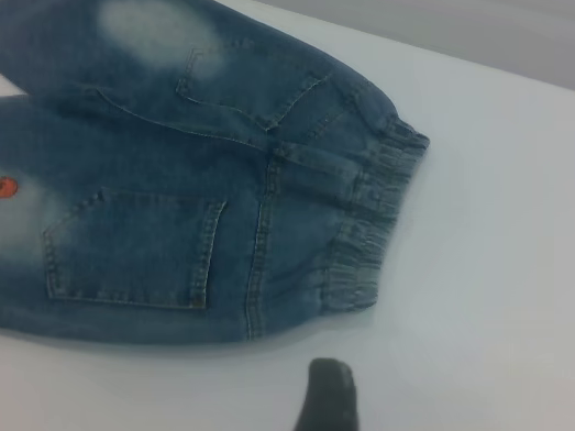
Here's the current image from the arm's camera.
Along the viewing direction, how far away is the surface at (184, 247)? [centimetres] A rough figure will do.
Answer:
about 53 cm
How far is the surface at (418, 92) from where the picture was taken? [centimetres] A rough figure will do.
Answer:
about 71 cm
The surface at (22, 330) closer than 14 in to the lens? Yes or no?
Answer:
no
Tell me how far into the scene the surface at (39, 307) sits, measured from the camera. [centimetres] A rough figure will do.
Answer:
about 50 cm
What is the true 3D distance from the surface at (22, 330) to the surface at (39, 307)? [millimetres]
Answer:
about 20 mm
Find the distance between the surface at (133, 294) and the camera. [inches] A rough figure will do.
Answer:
about 20 in
